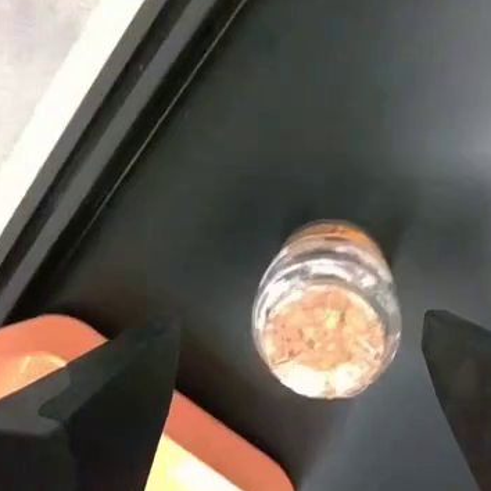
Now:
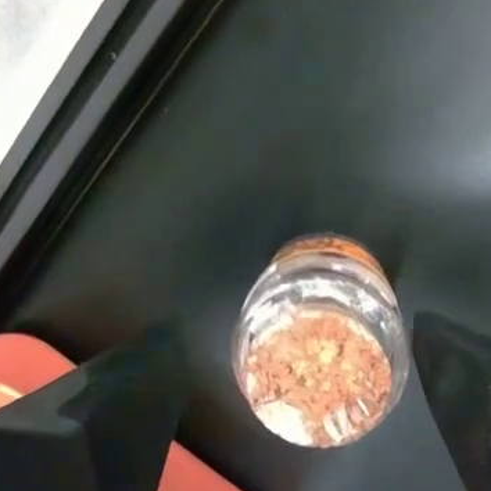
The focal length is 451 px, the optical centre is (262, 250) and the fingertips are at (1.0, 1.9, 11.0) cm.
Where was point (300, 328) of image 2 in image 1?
[309, 299]
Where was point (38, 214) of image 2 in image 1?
[77, 208]
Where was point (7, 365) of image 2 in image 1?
[51, 340]
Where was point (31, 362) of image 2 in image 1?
[71, 337]
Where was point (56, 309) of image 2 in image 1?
[90, 293]
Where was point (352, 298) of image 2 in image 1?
[353, 276]
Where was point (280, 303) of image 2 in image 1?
[292, 279]
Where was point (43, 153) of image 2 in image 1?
[81, 155]
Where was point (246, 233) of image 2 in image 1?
[259, 220]
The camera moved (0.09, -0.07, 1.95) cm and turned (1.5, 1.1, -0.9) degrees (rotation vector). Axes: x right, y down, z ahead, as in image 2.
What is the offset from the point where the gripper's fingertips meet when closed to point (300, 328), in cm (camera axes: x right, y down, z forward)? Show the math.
In image 1: (309, 299)
Lens distortion: small
With the camera's turn undone = (309, 299) rotated by (-1.5, -1.1, 0.9) degrees = (300, 312)
Parallax in y = 312 - 328 = -16 px
Pixels from centre = 312 - 250 = 62 px
Depth = (focal length * move down - pixels from centre * move ahead) / parallax = (451 * (-0.07) - 62 * 1.95) / (-16) = (-31.57 - 120.9) / (-16) = -152.47 / (-16) = 9.5 cm
Right of the camera = (x - centre x) * depth / focal length = (300 - 262) * 9.5 / 451 = 0.8 cm
Down from the camera = (y - centre y) * depth / focal length = (328 - 250) * 9.5 / 451 = 1.6 cm
From the fingertips = (right, down, depth) - fingertips = (0.8, 1.6, 9.5) - (1.0, 1.9, 11.0) = (-0.2, -0.3, -1.5) cm
If I closed now, would that point be between the fingertips? yes
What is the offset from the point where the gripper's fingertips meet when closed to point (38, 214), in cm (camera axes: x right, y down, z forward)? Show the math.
In image 1: (77, 208)
Lens distortion: small
With the camera's turn undone = (77, 208) rotated by (-1.5, -1.1, 0.9) degrees = (68, 217)
Parallax in x = 68 - 38 = 30 px
Pixels from centre = 68 - 262 = -194 px
Depth = (focal length * move right - pixels from centre * move ahead) / parallax = (451 * 0.09 - (-194) * 1.95) / 30 = (40.59 - (-378.3)) / 30 = 418.89 / 30 = 14.0 cm
Right of the camera = (x - centre x) * depth / focal length = (38 - 262) * 14.0 / 451 = -7.0 cm
Down from the camera = (y - centre y) * depth / focal length = (214 - 250) * 14.0 / 451 = -1.1 cm
From the fingertips = (right, down, depth) - fingertips = (-7.0, -1.1, 14.0) - (1.0, 1.9, 11.0) = (-8.0, -3.0, 3.0) cm
If I closed now, would that point be between the fingertips? no
